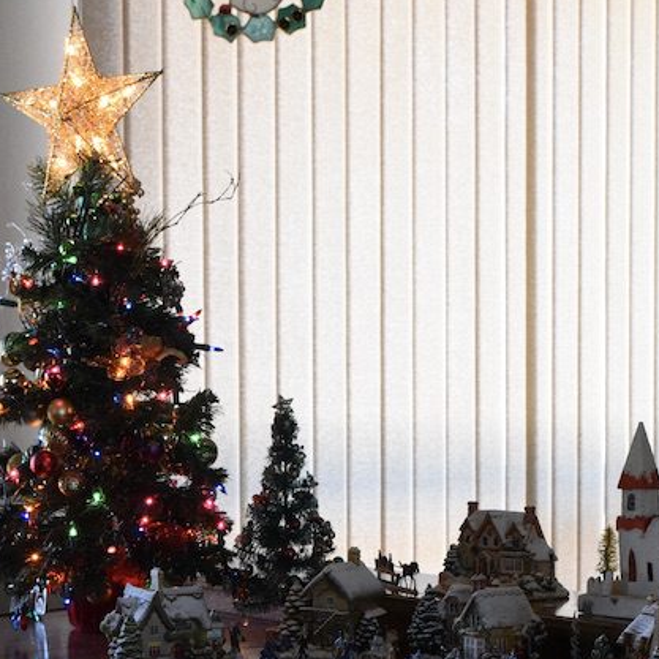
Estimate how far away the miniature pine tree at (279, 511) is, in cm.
267.0
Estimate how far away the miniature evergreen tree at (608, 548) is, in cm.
257.2
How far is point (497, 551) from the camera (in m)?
2.549
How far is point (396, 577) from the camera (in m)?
2.768
